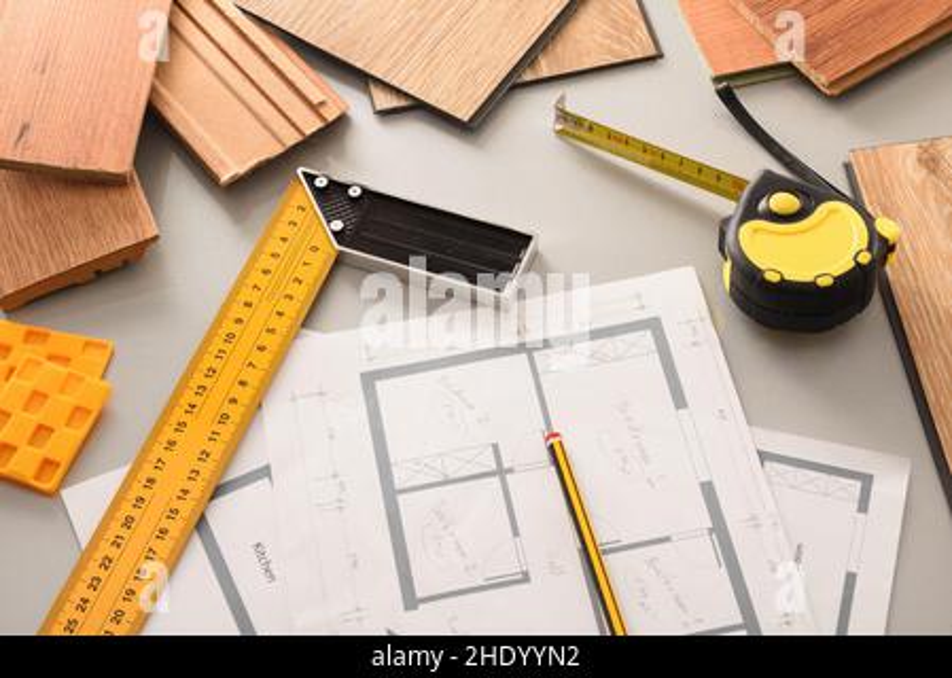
### How wide is the yellow tape measure case, for grasping purposes in m? Tell me briefly.
The yellow tape measure case has a width of 0.069 meters.

### How wide is the yellow wooden ruler, for grasping purposes in m? Tell me briefly.
The yellow wooden ruler has a width of 0.033 meters.

### How wide is the pencil at (586, 534), for grasping purposes in m? Tell me briefly.
The pencil at (586, 534) has a width of 0.006 meters.

